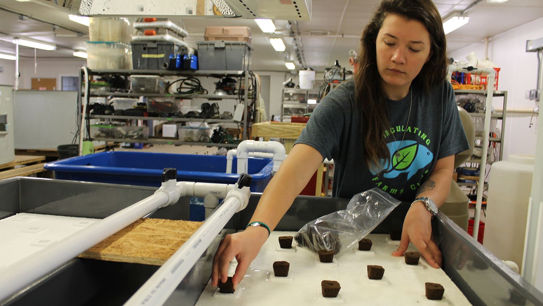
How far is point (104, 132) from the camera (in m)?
4.867
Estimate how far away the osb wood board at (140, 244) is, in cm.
73.1
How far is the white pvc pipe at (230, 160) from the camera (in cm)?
251.8
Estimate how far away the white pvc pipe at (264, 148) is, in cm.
215.4
